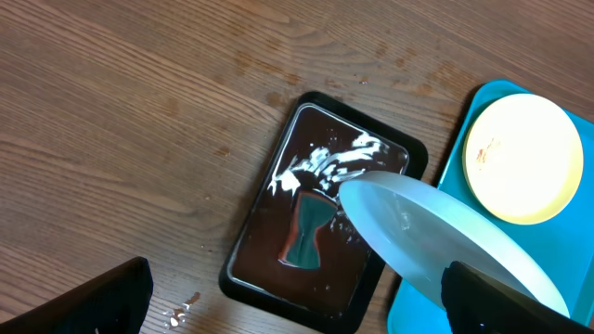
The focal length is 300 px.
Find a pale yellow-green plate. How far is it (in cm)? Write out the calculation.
Position in the image: (522, 158)
Opposite edges: (480, 115), (567, 202)
Apparent size = √((567 - 480)² + (202 - 115)²) = 123 px
Actual size ≈ 18.5 cm
Distance from the camera = focal length · actual size / apparent size = 300 · 18.5 / 123 = 45.1 cm
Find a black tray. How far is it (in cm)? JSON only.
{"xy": [290, 307], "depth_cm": 39.8}
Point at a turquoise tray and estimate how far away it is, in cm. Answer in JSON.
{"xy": [555, 240], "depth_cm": 45.5}
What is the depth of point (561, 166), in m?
0.45
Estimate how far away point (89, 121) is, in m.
0.37
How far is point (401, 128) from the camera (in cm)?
42.6
